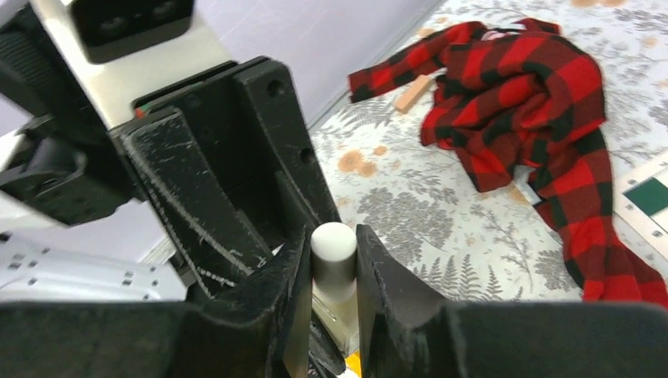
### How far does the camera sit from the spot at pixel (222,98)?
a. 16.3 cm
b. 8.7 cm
a

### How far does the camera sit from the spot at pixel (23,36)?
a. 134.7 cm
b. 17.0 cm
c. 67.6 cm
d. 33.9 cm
b

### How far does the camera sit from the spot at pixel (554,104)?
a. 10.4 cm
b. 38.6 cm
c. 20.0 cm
b

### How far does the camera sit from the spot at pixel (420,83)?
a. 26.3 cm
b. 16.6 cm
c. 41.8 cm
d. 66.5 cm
d

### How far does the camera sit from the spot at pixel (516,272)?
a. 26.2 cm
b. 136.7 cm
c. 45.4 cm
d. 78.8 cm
c

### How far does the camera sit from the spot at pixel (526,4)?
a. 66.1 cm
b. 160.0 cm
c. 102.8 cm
a

